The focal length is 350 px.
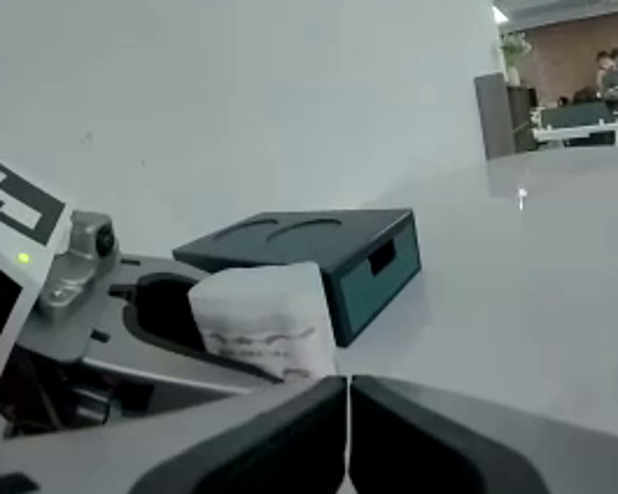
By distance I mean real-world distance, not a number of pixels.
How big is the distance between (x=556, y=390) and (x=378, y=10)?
879 mm

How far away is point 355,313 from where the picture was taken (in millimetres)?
280

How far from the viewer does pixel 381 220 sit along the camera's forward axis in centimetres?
34.4

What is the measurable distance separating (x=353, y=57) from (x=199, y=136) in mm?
419

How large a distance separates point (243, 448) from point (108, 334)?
11.6cm

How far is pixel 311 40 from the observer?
570 mm

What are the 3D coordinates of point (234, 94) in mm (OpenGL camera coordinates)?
(-109, 212, -463)

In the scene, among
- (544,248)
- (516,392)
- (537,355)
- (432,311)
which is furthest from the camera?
(544,248)

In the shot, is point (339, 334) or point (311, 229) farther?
point (311, 229)

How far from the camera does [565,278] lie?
27.8cm

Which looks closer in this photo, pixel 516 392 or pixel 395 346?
pixel 516 392

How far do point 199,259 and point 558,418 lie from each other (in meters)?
0.34

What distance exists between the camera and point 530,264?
0.32m

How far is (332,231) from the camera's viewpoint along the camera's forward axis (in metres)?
0.34

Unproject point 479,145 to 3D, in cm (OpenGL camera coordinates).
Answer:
(74.6, 43.6, -138.5)

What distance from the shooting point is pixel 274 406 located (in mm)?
95

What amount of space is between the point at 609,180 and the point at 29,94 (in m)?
0.84

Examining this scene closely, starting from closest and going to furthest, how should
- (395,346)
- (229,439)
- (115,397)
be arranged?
(229,439), (115,397), (395,346)

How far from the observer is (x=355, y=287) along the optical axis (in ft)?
0.91

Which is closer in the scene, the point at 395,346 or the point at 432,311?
the point at 395,346

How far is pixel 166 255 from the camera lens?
1.345 ft

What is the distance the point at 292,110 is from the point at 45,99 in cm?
36.0

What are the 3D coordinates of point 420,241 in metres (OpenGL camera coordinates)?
(0.149, 0.006, -0.456)
